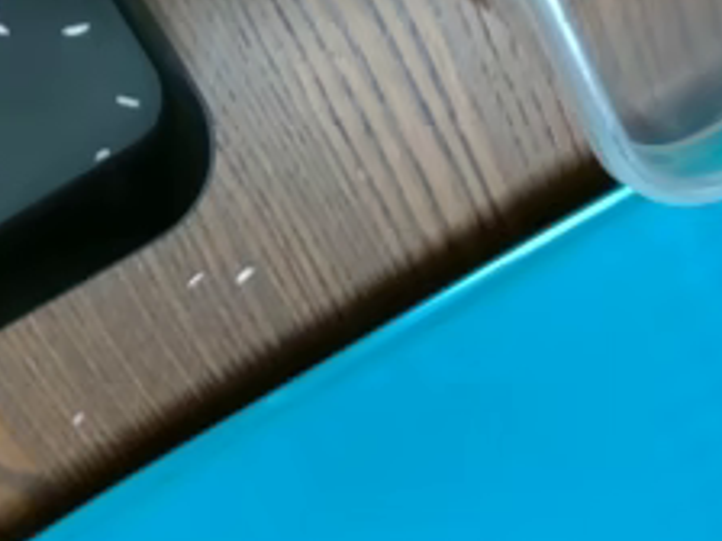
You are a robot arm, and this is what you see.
### I'd like the distance from the camera to the surface at 46,539. [metres] Answer in JSON.
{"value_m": 0.305}

### Which would the camera see as farther away: the surface at 610,140 or the surface at 327,288? Answer in JSON.
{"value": "surface at 327,288"}

### From the viewpoint of this shot, is the surface at 630,66 under 0.6 metres away? Answer in JSON.
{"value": true}

### Camera-to-surface at 17,198 range, in metres? Answer in JSON.
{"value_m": 0.270}

### how far between the surface at 327,288 and the surface at 630,66
[metres] Answer in JSON.
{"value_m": 0.102}

### Quick one: depth of the surface at 104,429, in metres? Answer in JSON.
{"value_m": 0.307}

### What is the direct line distance between the surface at 46,539 and the surface at 17,198, in metres? Answer in JSON.
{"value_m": 0.106}

### distance camera the surface at 249,397
[metres] Answer in JSON.
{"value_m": 0.314}

